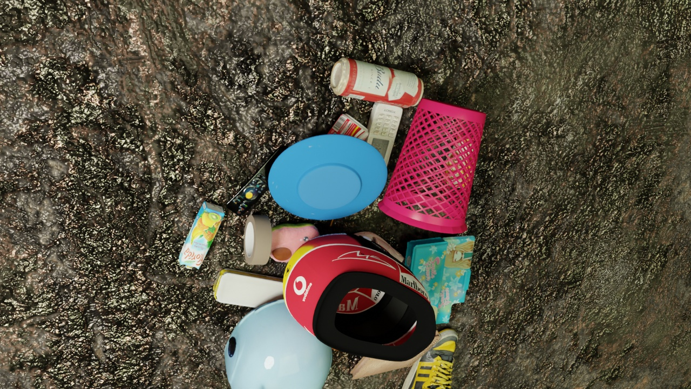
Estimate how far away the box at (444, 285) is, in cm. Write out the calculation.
Endpoints: (439, 237), (439, 324)
Physical size ≈ 19.5 cm
Size in pixels = 324 - 237 = 87 px
Focal length ≈ 500 px
Distance = focal length * physical size / size in pixels = 500 * 19.5 / 87 = 112.1 cm
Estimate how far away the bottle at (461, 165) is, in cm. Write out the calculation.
Endpoints: (460, 138), (458, 187)
Physical size ≈ 10.5 cm
Size in pixels = sqrt((460 - 458)^2 + (187 - 138)^2) = 49 px
Distance = focal length * physical size / size in pixels = 500 * 10.5 / 49 = 107.1 cm
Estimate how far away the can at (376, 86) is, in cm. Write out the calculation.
Endpoints: (330, 74), (423, 92)
Physical size ≈ 17.4 cm
Size in pixels = sqrt((423 - 330)^2 + (92 - 74)^2) = 95 px
Distance = focal length * physical size / size in pixels = 500 * 17.4 / 95 = 91.6 cm
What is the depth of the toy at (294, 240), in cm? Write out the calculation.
Endpoints: (271, 235), (319, 235)
Physical size ≈ 9.4 cm
Size in pixels = 319 - 271 = 48 px
Distance = focal length * physical size / size in pixels = 500 * 9.4 / 48 = 97.9 cm
